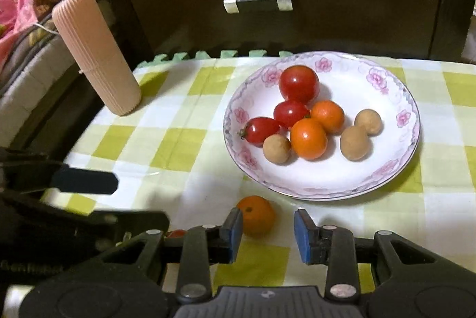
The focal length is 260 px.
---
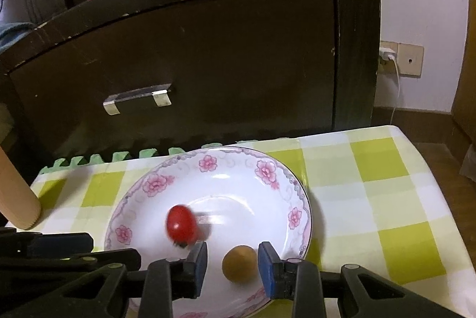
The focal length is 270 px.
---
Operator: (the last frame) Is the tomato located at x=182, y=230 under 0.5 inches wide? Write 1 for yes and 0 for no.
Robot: 0
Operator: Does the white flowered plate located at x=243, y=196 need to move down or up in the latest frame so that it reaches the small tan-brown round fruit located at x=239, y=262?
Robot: down
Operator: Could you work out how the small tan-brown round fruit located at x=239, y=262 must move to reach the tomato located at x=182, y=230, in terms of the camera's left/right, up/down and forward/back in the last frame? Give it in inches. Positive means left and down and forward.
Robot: 1.9, -0.7, 1.3
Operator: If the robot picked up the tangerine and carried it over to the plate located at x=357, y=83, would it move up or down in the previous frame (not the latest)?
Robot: up
